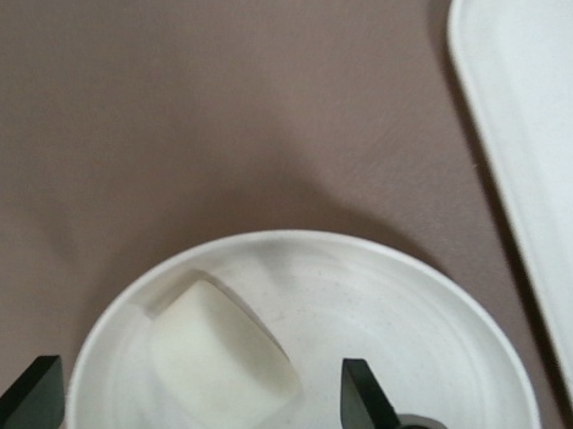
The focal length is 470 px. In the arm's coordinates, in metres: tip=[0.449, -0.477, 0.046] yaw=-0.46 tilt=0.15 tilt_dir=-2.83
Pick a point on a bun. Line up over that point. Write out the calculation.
Bun: at (222, 354)
Going straight down, the gripper lands at: (220, 325)
Error right in the picture ≈ 0.001 m
Error up in the picture ≈ -0.013 m
Picture right, in the arm's axes = (cos(yaw), sin(yaw)) = (cos(-0.46), sin(-0.46)) = (0.896, -0.444)
Picture up, in the arm's axes = (-sin(yaw), cos(yaw)) = (0.444, 0.896)
Move = error right × picture right + error up × picture up = 0.001 × (0.896, -0.444) + (-0.013) × (0.444, 0.896) = (-0.005, -0.012) m
Goal = tip + move = (0.449, -0.477) + (-0.005, -0.012) = (0.444, -0.489) m
Distance to move = √((-0.005)² + (-0.012)²) = 0.013 m
Lined up before moving (within 0.02 m)? 0.013 < 0.02, so yes
